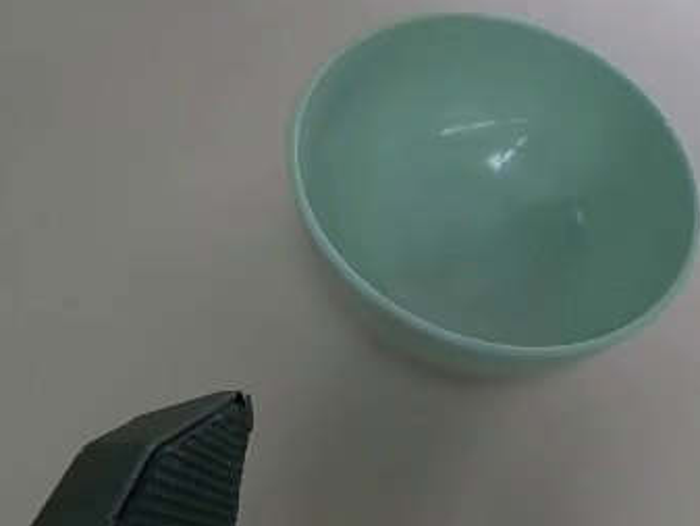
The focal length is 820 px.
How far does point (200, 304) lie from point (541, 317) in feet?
0.36

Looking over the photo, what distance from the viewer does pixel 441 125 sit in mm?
294

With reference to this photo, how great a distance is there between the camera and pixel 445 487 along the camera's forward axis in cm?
23.9

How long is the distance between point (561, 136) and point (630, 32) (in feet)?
0.39

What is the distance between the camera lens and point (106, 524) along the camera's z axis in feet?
0.22

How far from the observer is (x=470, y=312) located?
274mm

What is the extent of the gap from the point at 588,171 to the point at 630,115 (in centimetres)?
2.4

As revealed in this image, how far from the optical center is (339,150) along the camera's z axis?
272mm

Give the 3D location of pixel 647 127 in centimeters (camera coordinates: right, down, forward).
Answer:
(9.9, -4.5, 26.8)

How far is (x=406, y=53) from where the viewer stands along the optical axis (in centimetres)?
27.6

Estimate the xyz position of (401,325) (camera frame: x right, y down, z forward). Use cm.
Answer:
(1.4, 1.7, 21.6)

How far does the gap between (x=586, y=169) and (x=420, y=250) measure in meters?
0.07

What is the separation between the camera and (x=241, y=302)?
26.3cm

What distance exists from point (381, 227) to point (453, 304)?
0.04 m

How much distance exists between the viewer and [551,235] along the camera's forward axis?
285 mm

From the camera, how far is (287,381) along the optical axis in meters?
0.25

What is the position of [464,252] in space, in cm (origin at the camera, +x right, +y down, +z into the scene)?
(4.0, -0.3, 28.6)
